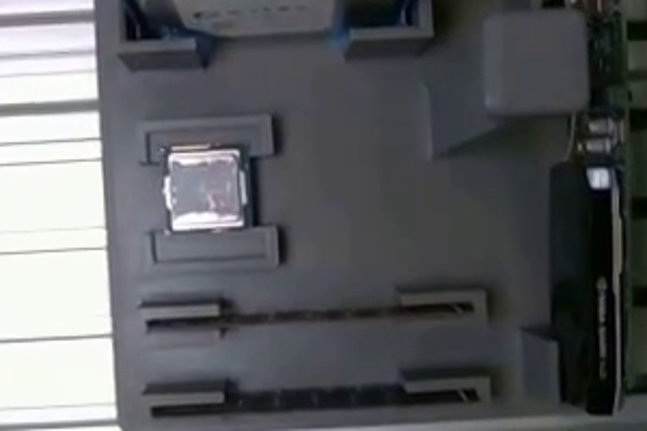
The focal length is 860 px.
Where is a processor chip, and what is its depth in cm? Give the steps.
Pixel: (205, 177)
Edges: (164, 190), (246, 190)
Size in the image = 246 - 164 = 82 px
Real size ≈ 3.4 cm
Depth = focal length * real size / size in the image = 860 * 3.4 / 82 = 35.7 cm
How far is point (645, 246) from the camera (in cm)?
38.0
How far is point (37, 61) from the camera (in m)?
0.377
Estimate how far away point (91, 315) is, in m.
0.378
